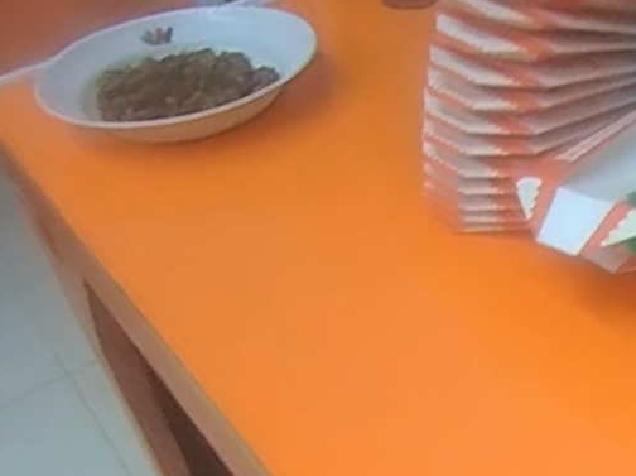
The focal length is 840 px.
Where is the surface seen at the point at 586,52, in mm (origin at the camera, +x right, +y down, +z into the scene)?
(151, -103, 472)

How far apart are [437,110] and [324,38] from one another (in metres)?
0.381

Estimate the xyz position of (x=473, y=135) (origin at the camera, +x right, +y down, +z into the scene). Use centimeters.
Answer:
(9.2, -5.9, 49.6)

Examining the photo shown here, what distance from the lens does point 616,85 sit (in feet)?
1.590

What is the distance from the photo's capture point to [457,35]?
0.497 m

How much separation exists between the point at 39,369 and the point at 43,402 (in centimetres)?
8.1

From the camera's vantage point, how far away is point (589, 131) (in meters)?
0.485

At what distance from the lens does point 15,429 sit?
1665 mm

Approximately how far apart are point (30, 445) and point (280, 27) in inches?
45.57

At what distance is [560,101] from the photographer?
473mm

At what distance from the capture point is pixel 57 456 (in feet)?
5.265

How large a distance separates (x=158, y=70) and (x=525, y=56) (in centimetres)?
35.8

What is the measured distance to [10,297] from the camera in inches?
75.45

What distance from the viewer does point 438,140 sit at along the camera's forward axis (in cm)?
51.8

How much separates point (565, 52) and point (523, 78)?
0.091 ft

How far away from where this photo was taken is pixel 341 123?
0.685 meters

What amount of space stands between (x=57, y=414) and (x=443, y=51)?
137.5cm

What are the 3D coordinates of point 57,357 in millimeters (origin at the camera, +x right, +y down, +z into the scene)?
(-514, 247, 1775)
